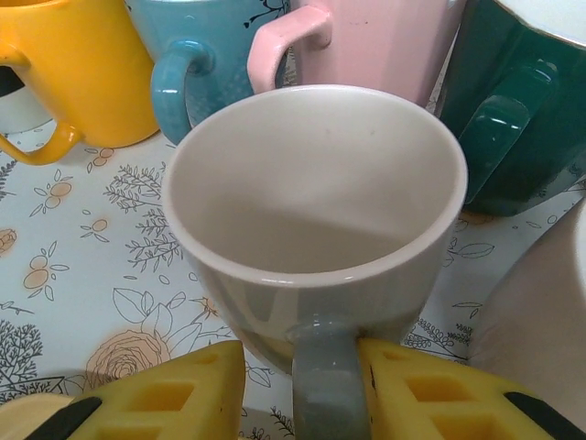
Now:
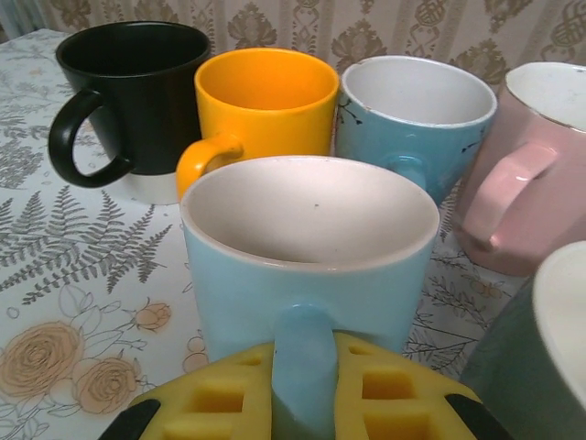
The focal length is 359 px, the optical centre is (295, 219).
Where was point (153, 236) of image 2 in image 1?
[6, 165]
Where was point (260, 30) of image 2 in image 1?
out of view
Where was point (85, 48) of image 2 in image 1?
out of view
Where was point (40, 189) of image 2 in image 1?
out of view
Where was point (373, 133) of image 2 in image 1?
[146, 19]
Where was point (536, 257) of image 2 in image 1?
hidden
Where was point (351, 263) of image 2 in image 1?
moved
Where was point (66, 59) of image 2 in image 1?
out of view
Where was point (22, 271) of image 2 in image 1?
out of view
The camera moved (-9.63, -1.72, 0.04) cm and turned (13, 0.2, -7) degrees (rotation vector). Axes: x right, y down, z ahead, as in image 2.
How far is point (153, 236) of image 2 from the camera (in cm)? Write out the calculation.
Match in image 1: (6, 165)
Lens distortion: small
With the camera's turn undone = (6, 165) rotated by (-13, -0.2, 7) degrees = (13, 212)
Disparity in x = 13 − 153 = -140 px
Pixels from centre = 13 − 295 = -282 px
Depth = (focal length × move right − pixels from centre × move ahead) ÷ disparity = (359 × (-9.63) − (-282) × 0.04) ÷ (-140) = (-3457.17 − (-11.28)) ÷ (-140) = -3445.89 ÷ (-140) = 24.6 cm
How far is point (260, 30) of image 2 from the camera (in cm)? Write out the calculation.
Match in image 1: out of view, so can't triangulate
Estimated depth ≈ 45.9 cm
